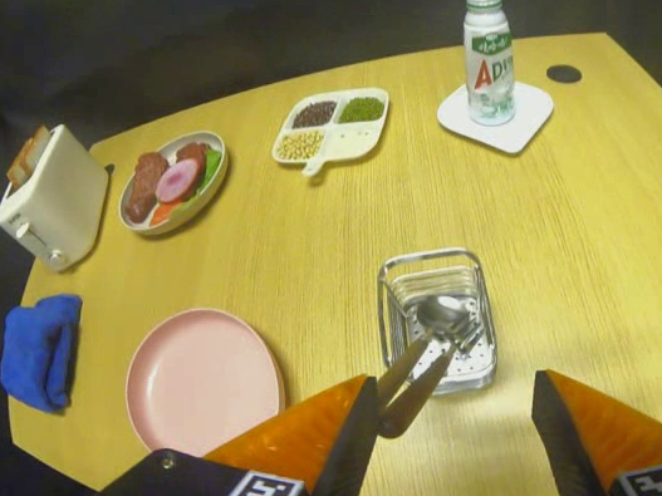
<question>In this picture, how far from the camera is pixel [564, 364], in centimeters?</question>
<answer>28.1</answer>
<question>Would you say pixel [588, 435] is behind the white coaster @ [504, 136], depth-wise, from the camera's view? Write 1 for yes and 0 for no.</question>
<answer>0</answer>
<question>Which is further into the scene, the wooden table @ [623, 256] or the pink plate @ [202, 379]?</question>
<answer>pink plate</answer>
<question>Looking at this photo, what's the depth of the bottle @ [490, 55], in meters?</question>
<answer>0.385</answer>
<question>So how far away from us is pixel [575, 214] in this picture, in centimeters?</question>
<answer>35.2</answer>
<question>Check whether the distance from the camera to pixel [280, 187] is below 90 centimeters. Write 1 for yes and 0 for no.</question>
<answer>1</answer>
